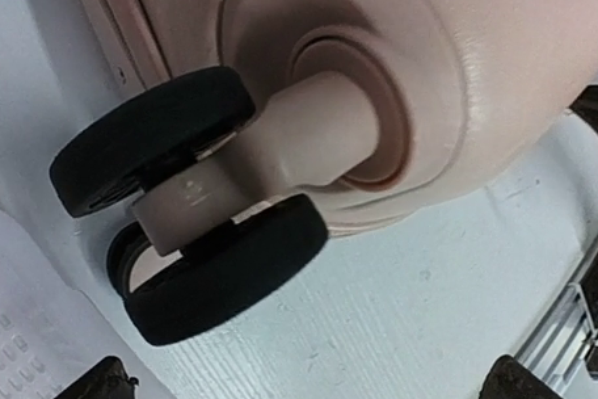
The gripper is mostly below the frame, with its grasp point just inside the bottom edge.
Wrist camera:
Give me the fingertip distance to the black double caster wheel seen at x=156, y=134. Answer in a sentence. From the end effector fingertips to the black double caster wheel seen at x=156, y=134 it is 0.065 metres.
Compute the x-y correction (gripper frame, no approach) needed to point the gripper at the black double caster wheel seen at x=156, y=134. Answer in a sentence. The sideways and vertical offset from the gripper's axis to the black double caster wheel seen at x=156, y=134 is 0.030 metres left and 0.055 metres up.
